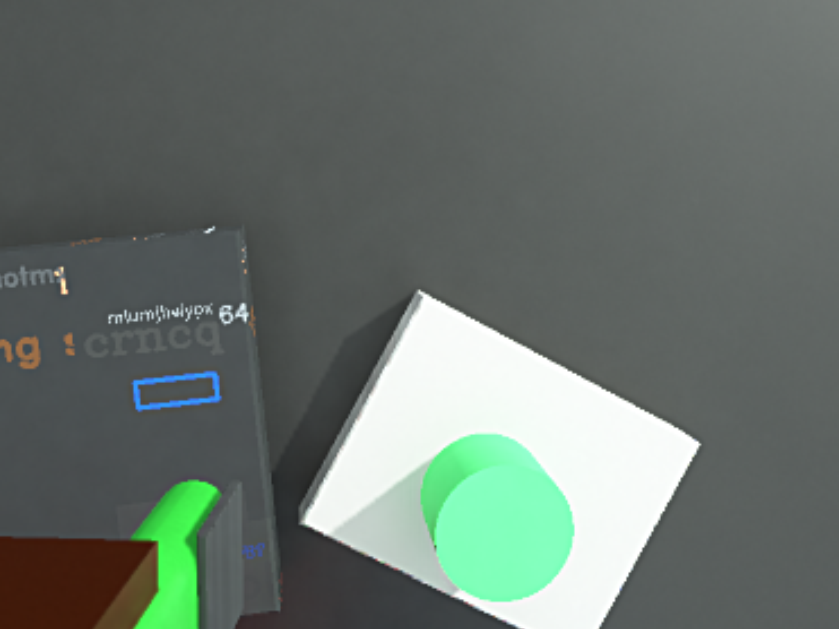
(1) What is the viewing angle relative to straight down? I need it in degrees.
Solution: 10
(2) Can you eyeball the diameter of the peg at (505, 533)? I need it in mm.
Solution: 25
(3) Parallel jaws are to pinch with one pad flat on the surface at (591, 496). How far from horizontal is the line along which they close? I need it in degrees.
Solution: 90
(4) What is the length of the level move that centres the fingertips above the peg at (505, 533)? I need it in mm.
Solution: 17
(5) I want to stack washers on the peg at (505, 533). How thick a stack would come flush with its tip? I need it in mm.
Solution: 23
